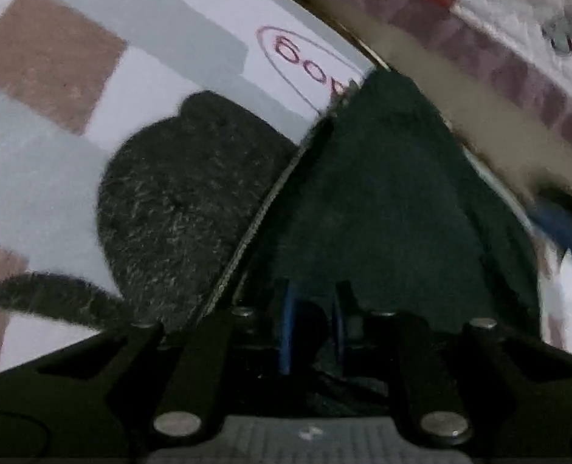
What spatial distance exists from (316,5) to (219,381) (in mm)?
359

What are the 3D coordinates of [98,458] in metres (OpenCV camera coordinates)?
(-0.027, 0.033, 0.056)

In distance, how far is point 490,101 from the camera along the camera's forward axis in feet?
1.273

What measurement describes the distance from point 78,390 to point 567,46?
419 mm

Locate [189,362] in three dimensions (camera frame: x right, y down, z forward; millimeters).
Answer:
(-18, 25, 84)

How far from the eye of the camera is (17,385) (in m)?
0.068

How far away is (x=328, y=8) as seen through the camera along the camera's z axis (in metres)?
0.358

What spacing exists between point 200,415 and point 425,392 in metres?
0.036

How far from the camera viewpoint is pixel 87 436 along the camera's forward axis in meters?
0.059

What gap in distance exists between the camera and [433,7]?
33.2 cm

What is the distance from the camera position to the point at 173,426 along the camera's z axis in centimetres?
6.4

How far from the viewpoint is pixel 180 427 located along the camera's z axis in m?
0.064

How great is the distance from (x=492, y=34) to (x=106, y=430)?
0.393m

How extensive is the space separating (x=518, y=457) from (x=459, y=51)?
378 mm

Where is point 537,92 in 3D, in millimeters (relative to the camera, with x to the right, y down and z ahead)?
(232, -127, 362)

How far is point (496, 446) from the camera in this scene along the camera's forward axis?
0.055m

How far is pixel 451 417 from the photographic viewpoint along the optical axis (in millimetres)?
63
